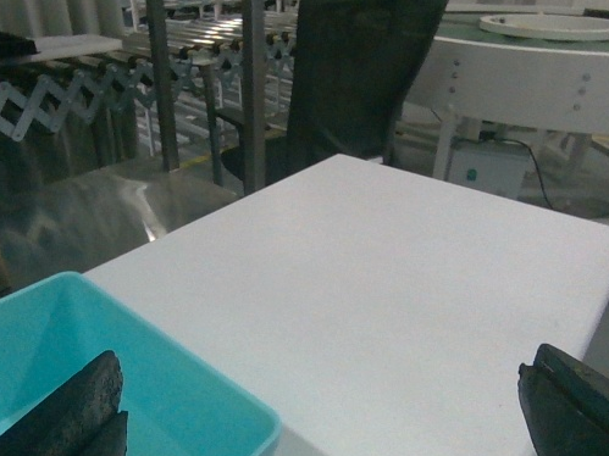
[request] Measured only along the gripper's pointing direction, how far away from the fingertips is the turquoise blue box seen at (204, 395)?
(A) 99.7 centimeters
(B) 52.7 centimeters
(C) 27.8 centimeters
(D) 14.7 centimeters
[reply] D
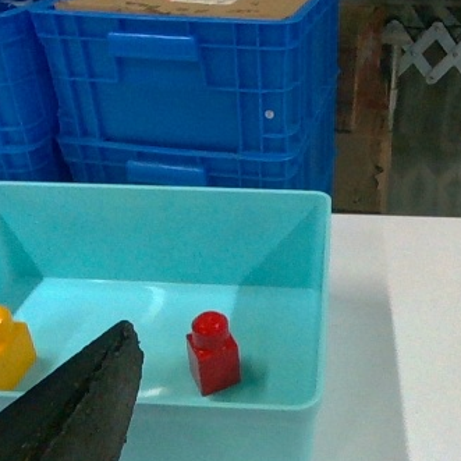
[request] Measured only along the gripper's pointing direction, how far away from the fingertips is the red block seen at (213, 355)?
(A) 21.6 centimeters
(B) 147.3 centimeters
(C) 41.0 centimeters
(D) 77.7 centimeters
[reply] A
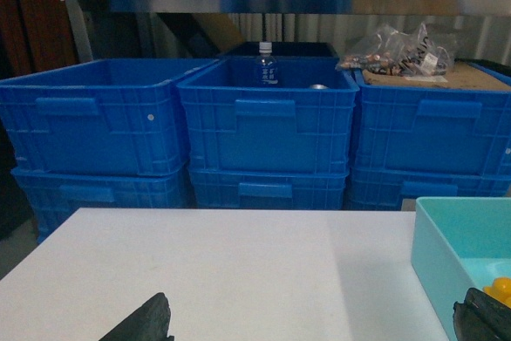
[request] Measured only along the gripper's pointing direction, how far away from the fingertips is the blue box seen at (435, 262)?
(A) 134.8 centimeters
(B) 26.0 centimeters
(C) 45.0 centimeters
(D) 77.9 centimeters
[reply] B
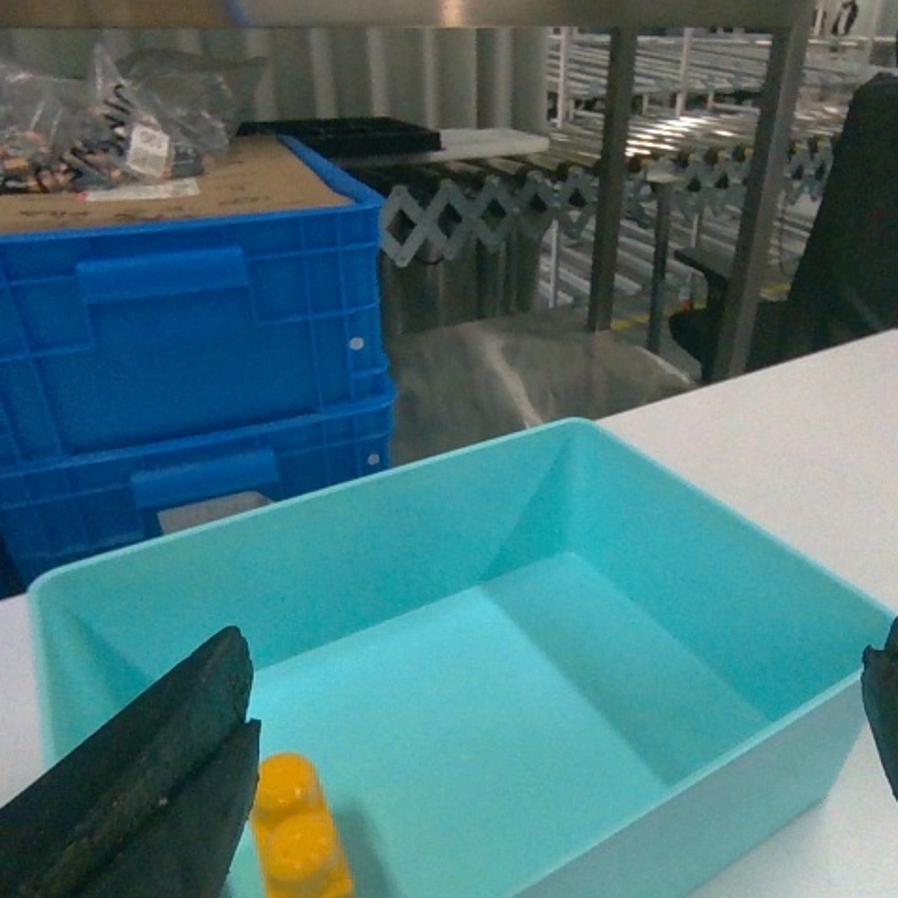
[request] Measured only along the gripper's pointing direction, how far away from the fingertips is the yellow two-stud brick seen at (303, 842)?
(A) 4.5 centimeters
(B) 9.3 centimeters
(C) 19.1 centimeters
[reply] B
